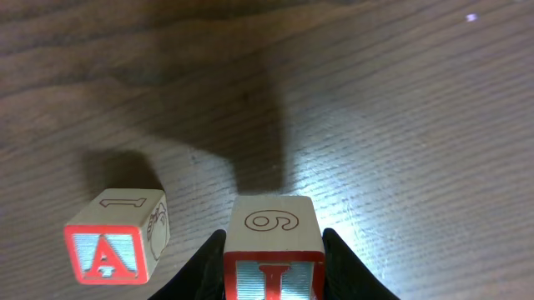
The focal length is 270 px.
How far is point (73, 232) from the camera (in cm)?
10.4
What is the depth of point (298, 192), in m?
0.134
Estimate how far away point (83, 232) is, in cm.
10.4
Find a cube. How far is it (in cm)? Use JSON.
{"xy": [118, 234], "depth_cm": 10.5}
